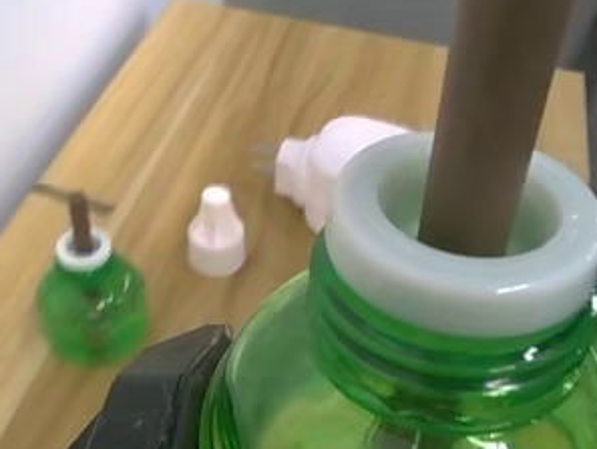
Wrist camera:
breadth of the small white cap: 1 in
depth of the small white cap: 13 in
